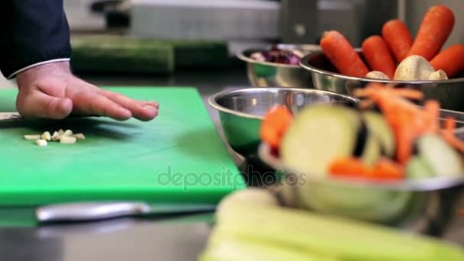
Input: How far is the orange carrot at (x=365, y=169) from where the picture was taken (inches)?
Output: 38.0 inches
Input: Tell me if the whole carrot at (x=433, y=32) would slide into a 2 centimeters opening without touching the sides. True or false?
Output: false
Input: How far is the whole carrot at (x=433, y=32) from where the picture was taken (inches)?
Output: 62.2 inches
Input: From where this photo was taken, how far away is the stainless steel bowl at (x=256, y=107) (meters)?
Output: 1.500 meters
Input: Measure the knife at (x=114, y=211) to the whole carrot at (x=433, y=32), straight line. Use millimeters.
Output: 604 millimeters
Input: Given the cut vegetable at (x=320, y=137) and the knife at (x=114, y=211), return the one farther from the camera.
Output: the knife
